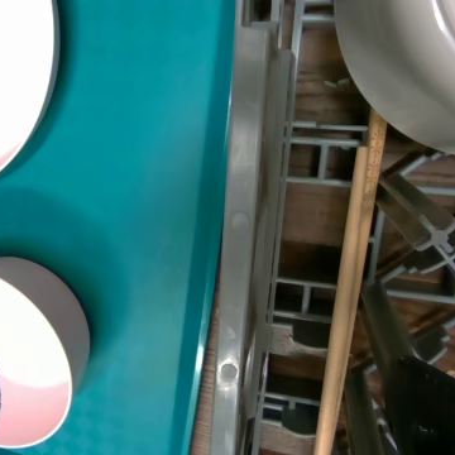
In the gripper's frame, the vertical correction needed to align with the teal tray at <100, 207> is 2.0 cm down.
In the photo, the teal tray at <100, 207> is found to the left of the gripper.
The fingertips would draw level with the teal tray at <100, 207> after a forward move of 15.4 cm.
